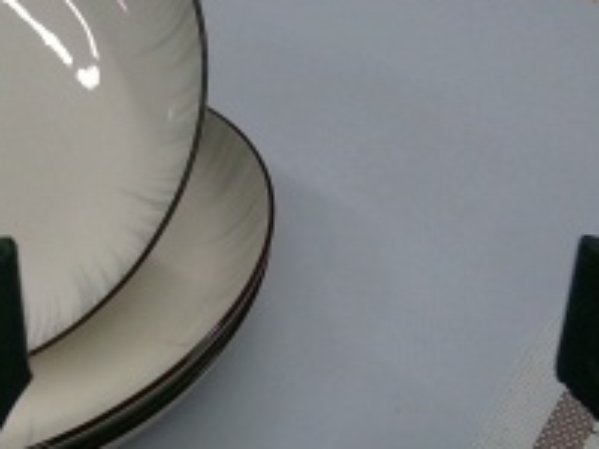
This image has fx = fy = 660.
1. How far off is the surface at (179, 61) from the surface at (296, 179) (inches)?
4.0 in.
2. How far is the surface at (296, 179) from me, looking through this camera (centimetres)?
29.0 cm.
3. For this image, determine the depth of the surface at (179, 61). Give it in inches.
7.9 in.
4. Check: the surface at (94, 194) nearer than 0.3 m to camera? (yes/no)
Yes.
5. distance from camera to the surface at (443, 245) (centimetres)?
26.2 cm.
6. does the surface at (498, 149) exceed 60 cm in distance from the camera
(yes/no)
No.
